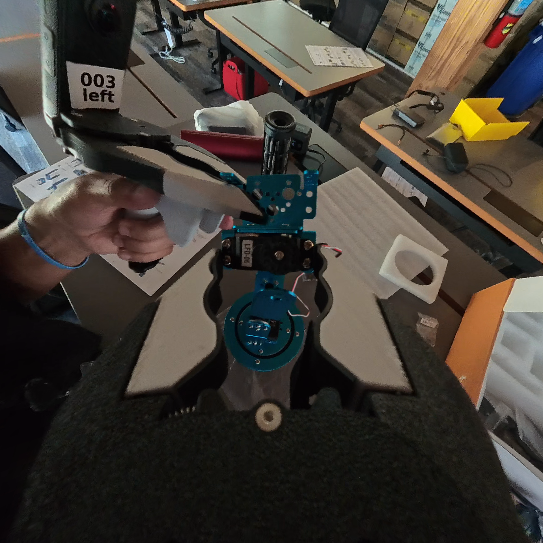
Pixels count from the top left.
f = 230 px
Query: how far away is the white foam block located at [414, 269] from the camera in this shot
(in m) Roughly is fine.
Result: The camera is 0.50 metres from the white foam block located at [414, 269].
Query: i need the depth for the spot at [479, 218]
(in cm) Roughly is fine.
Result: It's 108 centimetres away.
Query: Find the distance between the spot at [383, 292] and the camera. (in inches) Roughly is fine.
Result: Roughly 18 inches from the viewpoint.
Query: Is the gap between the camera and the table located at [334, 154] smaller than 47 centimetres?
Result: No
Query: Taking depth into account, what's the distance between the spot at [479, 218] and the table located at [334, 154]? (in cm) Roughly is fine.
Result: Straight line: 92 centimetres.
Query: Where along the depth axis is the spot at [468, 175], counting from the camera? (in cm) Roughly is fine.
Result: Somewhere near 108 centimetres.
